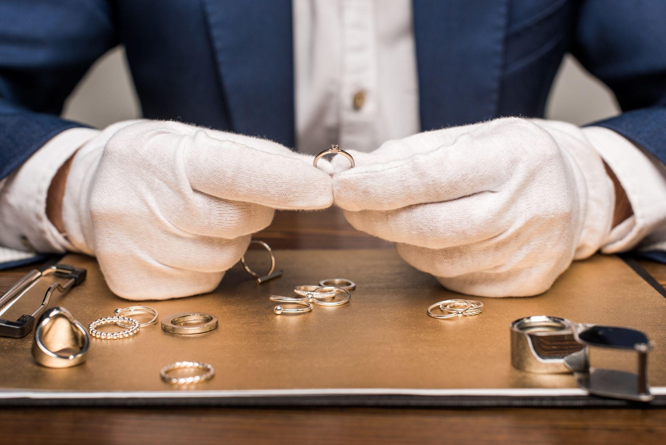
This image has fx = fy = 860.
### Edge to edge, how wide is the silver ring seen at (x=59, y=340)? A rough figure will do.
23 millimeters

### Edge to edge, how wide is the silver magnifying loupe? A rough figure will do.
23 millimeters

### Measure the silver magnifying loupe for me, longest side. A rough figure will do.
52 millimeters

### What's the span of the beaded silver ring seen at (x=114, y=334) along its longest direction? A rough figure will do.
22 millimeters

